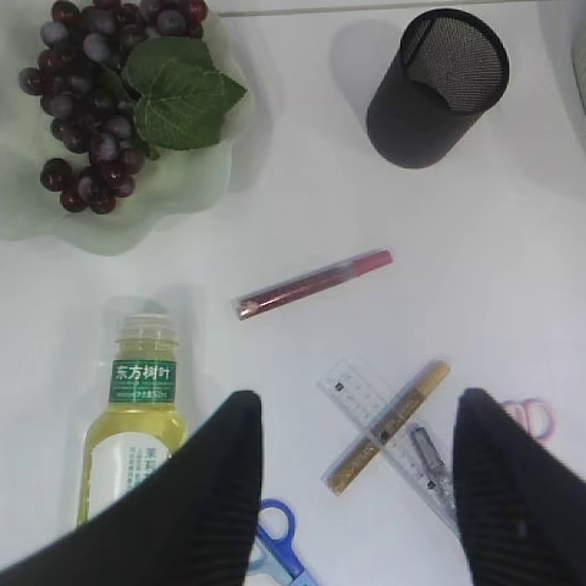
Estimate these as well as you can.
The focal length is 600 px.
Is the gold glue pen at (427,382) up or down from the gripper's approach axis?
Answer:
It's down in the gripper's frame.
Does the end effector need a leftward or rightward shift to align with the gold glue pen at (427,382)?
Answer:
Right, as far as I can tell.
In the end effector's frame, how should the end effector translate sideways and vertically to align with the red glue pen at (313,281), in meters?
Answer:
It's 0.032 m to the left and 0.102 m down.
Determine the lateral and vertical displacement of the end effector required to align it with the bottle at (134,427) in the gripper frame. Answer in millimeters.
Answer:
The sideways and vertical offset from the gripper's axis to the bottle at (134,427) is 135 mm to the left and 149 mm down.
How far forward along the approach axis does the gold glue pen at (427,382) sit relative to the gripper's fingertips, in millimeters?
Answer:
About 309 mm, forward only.
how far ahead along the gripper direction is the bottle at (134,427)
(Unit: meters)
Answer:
0.211 m ahead.
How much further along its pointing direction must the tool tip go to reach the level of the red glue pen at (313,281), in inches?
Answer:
Looks like 13.2 in.
